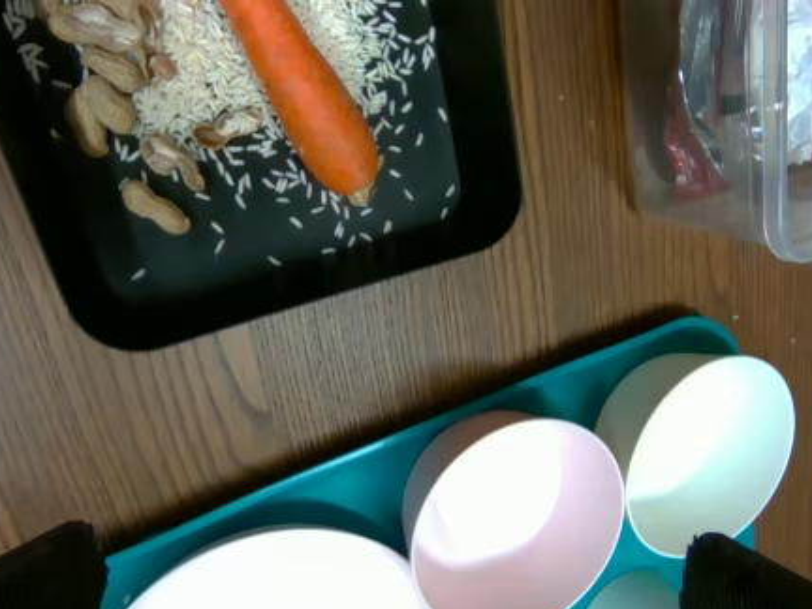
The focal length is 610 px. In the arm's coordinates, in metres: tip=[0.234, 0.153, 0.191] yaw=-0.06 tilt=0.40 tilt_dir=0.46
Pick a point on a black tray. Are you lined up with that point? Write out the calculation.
Black tray: pixel (207, 288)
Spot straight below the gripper: (250, 321)
Offset right in the image: about -0.015 m
Offset up in the image: about 0.009 m
Image right, in the arm's axes = (cos(yaw), sin(yaw)) = (cos(-0.06), sin(-0.06)) = (0.998, -0.060)
Image up, in the arm's axes = (-sin(yaw), cos(yaw)) = (0.060, 0.998)
Move = offset right * image right + offset up * image up = -0.015 * (0.998, -0.060) + 0.009 * (0.060, 0.998) = (-0.014, 0.010) m
Goal = tip + move = (0.234, 0.153) + (-0.014, 0.010) = (0.220, 0.163) m
Length of the move = sqrt((-0.014)^2 + 0.010^2) = 0.017 m
Lined up (within 0.02 m)? 0.017 < 0.02, so yes
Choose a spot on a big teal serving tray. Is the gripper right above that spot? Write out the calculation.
Big teal serving tray: pixel (344, 495)
Spot straight below the gripper: (250, 321)
Offset right in the image: about 0.046 m
Offset up in the image: about -0.100 m
Image right, in the arm's axes = (cos(yaw), sin(yaw)) = (cos(-0.06), sin(-0.06)) = (0.998, -0.060)
Image up, in the arm's axes = (-sin(yaw), cos(yaw)) = (0.060, 0.998)
Move = offset right * image right + offset up * image up = 0.046 * (0.998, -0.060) + (-0.100) * (0.060, 0.998) = (0.040, -0.103) m
Goal = tip + move = (0.234, 0.153) + (0.040, -0.103) = (0.274, 0.050) m
Length of the move = sqrt(0.040^2 + (-0.103)^2) = 0.110 m
Lined up (within 0.02 m)? 0.110 >= 0.02, so no
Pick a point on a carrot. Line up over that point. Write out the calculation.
Carrot: pixel (327, 128)
Spot straight below the gripper: (250, 321)
Offset right in the image: about 0.033 m
Offset up in the image: about 0.075 m
Image right, in the arm's axes = (cos(yaw), sin(yaw)) = (cos(-0.06), sin(-0.06)) = (0.998, -0.060)
Image up, in the arm's axes = (-sin(yaw), cos(yaw)) = (0.060, 0.998)
Move = offset right * image right + offset up * image up = 0.033 * (0.998, -0.060) + 0.075 * (0.060, 0.998) = (0.037, 0.073) m
Goal = tip + move = (0.234, 0.153) + (0.037, 0.073) = (0.271, 0.226) m
Length of the move = sqrt(0.037^2 + 0.073^2) = 0.082 m
Lined up already (within 0.02 m)? 0.082 >= 0.02, so no
